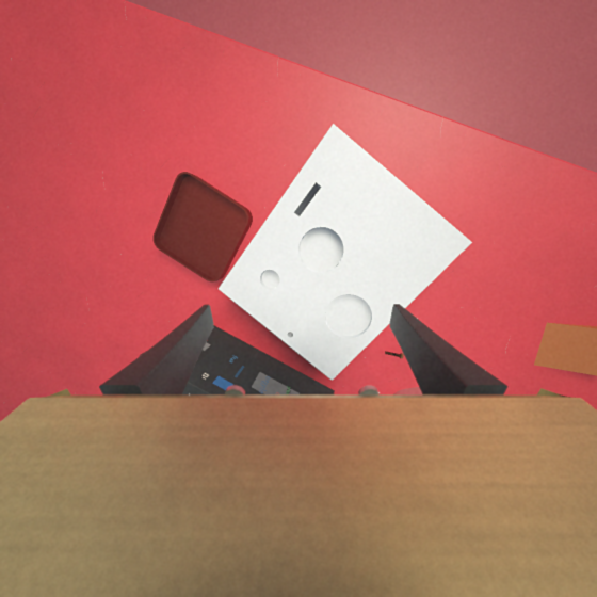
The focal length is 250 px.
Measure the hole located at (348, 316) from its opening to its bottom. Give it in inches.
0.2 inches
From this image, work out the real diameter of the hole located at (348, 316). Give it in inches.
1.7 inches
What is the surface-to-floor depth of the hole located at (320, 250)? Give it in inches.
0.4 inches
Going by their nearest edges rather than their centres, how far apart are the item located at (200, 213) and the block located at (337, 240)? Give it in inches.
0.7 inches
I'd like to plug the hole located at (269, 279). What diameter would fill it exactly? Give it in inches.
0.8 inches
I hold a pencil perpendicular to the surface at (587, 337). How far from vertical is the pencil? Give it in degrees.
13 degrees
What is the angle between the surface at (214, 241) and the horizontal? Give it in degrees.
0 degrees
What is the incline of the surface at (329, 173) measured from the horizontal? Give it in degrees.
0 degrees
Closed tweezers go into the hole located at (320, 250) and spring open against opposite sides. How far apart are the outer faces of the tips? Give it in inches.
1.6 inches
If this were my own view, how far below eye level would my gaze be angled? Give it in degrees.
73 degrees
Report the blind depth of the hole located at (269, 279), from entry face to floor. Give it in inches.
0.3 inches
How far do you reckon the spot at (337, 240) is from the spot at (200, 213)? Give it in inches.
6.4 inches
